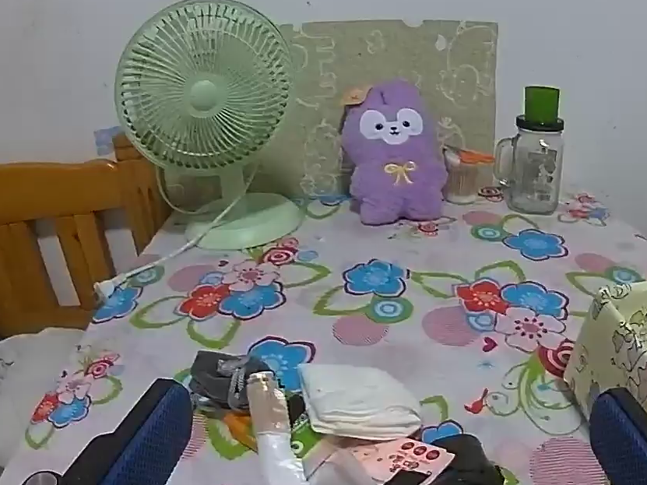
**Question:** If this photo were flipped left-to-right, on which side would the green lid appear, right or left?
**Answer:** left

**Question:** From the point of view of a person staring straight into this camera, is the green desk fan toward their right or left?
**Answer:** right

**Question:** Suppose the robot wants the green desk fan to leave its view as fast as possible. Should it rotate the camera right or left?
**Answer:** right

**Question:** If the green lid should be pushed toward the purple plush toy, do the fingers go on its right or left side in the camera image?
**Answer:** right

